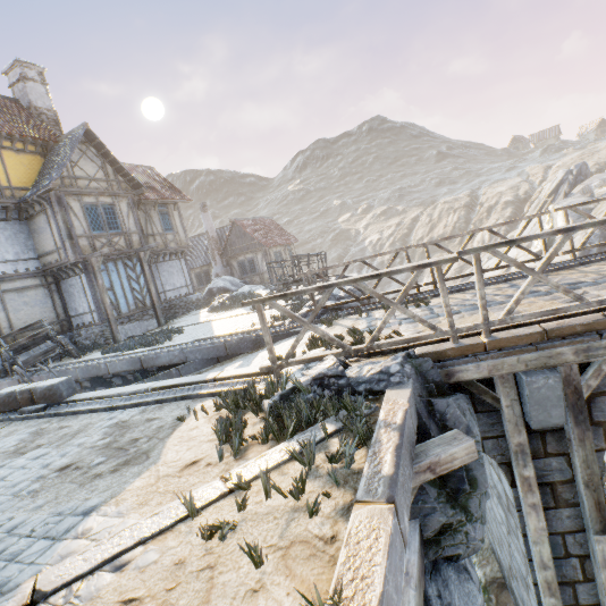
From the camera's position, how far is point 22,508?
393 centimetres

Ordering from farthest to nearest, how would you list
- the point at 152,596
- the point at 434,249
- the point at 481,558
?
the point at 434,249
the point at 481,558
the point at 152,596

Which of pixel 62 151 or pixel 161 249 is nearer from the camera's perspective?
pixel 62 151

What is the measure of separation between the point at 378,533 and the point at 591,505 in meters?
4.26

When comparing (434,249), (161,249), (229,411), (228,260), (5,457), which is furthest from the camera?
(434,249)

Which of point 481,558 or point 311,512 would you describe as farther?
point 481,558

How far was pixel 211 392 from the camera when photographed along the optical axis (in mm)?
5859

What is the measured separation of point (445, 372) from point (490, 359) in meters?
0.59

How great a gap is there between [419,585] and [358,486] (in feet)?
3.96

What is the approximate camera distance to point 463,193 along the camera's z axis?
211 ft

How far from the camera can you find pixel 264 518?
9.29 ft

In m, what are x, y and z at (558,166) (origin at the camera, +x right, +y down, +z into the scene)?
(39.19, -21.05, 54.80)

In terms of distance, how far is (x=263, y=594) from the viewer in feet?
7.25

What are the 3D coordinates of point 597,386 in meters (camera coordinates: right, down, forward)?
(3.78, 1.06, 4.76)

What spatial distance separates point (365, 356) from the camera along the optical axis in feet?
17.9

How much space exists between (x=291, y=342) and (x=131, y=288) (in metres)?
12.5

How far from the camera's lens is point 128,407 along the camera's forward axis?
6.41m

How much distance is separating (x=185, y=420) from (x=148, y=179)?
69.7 feet

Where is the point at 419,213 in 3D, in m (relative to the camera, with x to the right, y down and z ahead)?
(21.33, -16.48, 65.95)

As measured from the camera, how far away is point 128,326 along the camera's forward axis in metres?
17.5

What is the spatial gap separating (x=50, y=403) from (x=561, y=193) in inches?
1612

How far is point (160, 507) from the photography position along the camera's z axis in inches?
130

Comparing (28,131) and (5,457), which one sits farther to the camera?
(28,131)
